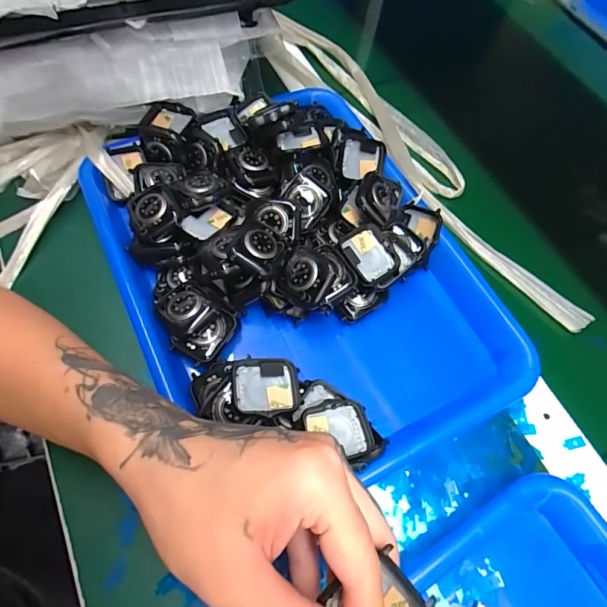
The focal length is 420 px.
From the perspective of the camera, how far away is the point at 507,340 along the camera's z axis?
1.024ft

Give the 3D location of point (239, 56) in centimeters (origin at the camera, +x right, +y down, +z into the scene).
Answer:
(-5.5, -21.0, 35.6)

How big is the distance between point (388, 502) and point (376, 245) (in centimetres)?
18.2

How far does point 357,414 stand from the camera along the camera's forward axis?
0.919ft

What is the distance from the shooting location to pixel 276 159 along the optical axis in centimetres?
35.2

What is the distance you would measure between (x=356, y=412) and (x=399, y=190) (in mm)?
191

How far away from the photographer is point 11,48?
0.288 meters

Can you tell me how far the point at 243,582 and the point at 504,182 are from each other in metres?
0.945

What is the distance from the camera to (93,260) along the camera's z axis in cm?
42.6

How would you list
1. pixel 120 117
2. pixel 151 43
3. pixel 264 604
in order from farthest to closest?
pixel 120 117
pixel 151 43
pixel 264 604

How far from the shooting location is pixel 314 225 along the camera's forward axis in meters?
0.334

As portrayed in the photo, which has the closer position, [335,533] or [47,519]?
[335,533]

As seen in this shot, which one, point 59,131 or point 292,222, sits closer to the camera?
point 292,222

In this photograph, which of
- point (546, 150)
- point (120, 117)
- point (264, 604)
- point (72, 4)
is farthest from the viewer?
point (546, 150)

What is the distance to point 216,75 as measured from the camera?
1.145ft

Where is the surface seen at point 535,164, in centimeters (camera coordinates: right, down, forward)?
(46.2, -27.7, 83.3)

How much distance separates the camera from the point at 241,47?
34.9 centimetres

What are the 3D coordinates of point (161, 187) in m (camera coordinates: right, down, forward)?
(-0.111, -0.091, 0.328)

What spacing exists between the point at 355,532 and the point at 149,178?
30.6cm

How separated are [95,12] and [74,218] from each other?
0.580ft

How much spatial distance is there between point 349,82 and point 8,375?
41.5cm

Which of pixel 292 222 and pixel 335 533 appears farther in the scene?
pixel 292 222

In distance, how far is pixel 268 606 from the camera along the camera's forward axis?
0.154 metres
